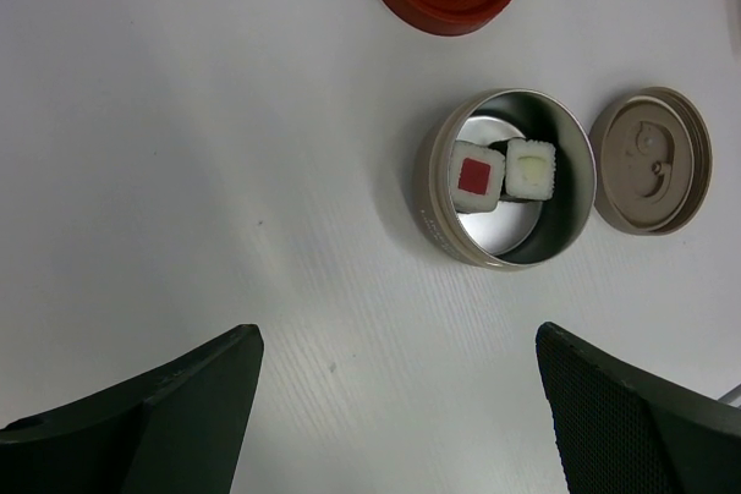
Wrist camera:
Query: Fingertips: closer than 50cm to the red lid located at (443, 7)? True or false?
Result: True.
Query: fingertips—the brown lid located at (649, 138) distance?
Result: About 34.1cm straight-line.
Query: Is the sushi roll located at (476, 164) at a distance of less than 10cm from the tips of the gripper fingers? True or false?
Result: False.
